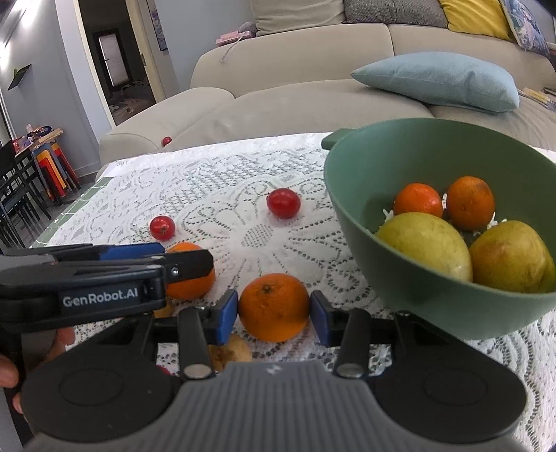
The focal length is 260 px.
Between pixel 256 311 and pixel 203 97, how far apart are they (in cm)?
106.9

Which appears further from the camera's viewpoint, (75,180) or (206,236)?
(75,180)

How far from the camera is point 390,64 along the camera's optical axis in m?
0.52

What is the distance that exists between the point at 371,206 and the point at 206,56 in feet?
4.34

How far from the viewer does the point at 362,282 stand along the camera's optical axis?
0.592 feet

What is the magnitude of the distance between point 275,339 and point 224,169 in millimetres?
316

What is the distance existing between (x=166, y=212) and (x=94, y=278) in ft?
0.84

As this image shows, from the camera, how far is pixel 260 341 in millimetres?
161

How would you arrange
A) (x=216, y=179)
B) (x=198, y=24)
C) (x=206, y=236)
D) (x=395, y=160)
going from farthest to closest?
(x=198, y=24) > (x=216, y=179) > (x=206, y=236) > (x=395, y=160)

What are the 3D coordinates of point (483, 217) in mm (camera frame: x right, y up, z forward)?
(170, 14, 162)

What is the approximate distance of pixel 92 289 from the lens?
0.281 feet

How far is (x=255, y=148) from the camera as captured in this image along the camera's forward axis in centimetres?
42.9

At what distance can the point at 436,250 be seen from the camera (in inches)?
4.48

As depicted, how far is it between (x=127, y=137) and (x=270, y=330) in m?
0.82

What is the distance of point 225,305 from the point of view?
11.3 cm

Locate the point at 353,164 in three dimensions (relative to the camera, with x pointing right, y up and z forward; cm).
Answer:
(5.9, 5.2, 18.6)

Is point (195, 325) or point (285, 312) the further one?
point (285, 312)

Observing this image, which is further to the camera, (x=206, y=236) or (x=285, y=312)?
(x=206, y=236)

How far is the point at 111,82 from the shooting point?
3.38 metres

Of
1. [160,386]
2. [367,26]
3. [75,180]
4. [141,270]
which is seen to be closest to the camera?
[160,386]

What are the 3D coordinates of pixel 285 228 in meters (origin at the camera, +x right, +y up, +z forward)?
(0.010, 0.005, 0.245)

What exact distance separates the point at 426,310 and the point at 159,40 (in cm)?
312.6

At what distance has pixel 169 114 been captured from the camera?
800 mm
